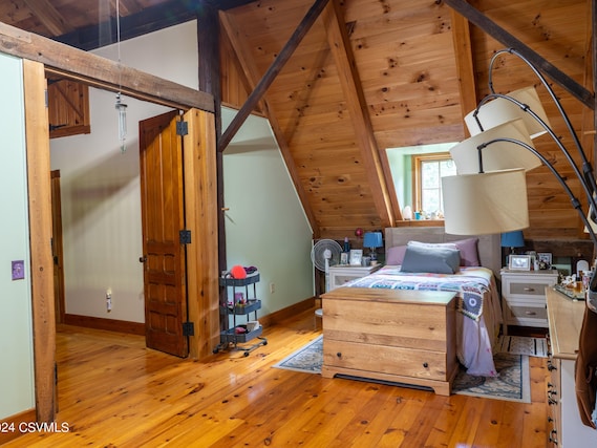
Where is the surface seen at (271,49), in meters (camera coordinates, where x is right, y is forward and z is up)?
(-0.28, 4.51, 1.77)

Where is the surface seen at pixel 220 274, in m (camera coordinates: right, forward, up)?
(-0.74, 4.25, -0.48)

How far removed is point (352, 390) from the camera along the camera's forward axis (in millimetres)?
3202

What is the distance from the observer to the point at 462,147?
138 cm

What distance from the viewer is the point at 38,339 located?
2.76 metres

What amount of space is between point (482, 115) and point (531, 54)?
6.35 ft

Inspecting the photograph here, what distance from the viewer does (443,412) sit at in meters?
2.80

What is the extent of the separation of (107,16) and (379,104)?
122 inches

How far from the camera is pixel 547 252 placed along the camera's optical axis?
4.77 m

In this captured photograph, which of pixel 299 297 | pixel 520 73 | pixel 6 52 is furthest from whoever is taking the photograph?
pixel 299 297

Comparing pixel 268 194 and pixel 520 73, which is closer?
pixel 520 73

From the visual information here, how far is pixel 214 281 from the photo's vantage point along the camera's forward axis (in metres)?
4.16

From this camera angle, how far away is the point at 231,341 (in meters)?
4.16

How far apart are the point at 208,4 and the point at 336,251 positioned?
3077 mm

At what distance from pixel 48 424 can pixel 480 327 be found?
9.97ft

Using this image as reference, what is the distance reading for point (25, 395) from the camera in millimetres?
2705

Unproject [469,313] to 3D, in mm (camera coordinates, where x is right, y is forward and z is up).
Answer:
(1340, 3418, -698)

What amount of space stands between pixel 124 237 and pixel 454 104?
146 inches

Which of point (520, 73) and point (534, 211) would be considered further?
point (534, 211)

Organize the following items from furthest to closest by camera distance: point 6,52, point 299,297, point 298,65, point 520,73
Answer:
1. point 299,297
2. point 298,65
3. point 520,73
4. point 6,52

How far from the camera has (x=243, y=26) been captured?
4.46 metres

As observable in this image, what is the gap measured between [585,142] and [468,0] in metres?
1.68

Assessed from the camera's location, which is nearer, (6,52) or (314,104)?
(6,52)
